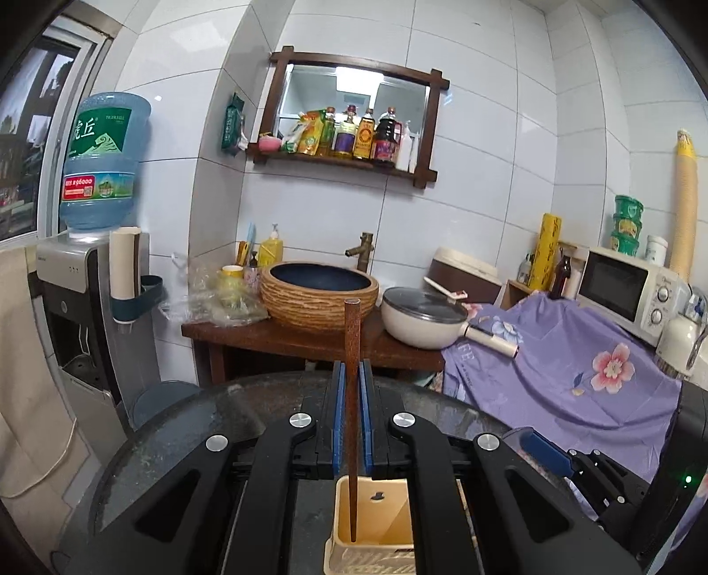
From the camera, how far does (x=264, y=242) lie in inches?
39.96

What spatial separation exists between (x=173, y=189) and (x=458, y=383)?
1028mm

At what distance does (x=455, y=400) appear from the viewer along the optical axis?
577 millimetres

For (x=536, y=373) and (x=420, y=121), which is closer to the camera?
(x=536, y=373)

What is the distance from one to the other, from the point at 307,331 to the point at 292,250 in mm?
449

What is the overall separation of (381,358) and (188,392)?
0.660m

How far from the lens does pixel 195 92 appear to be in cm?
52.7

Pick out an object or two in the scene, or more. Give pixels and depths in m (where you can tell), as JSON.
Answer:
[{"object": "cream utensil caddy", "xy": [376, 522], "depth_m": 0.208}, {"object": "brown chopstick", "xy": [352, 398]}]

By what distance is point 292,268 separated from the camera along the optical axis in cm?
97.7

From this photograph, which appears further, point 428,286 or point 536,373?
point 428,286

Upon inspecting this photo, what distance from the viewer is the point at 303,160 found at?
38.13 inches

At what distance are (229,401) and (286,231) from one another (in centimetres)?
78.3

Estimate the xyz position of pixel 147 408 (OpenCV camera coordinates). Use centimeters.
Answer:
(-65.3, 35.3, 62.2)

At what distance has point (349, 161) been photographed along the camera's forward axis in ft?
3.022

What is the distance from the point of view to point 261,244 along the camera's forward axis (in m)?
1.013

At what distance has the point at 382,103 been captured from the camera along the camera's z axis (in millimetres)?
935

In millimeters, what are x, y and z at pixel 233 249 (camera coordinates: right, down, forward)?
(-510, -203, 1060)

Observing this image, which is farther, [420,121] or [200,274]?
[420,121]
